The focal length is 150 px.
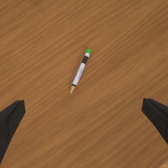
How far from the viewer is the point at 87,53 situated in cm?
25.7

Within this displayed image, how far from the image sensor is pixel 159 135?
0.241 meters

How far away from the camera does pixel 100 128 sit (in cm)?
24.2

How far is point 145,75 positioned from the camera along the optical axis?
0.258 meters

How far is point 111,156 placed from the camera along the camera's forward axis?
235 millimetres

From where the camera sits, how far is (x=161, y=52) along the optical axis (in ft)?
0.874

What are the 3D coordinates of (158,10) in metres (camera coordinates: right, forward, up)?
(0.137, 0.281, 0.138)

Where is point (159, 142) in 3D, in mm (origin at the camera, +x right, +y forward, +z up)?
(114, 240, -88)

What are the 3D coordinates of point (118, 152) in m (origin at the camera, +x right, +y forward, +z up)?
(0.052, 0.236, -0.105)

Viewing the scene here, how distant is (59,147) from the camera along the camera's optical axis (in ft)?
0.774

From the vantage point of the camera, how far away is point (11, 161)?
0.231m

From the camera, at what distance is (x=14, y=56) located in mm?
263
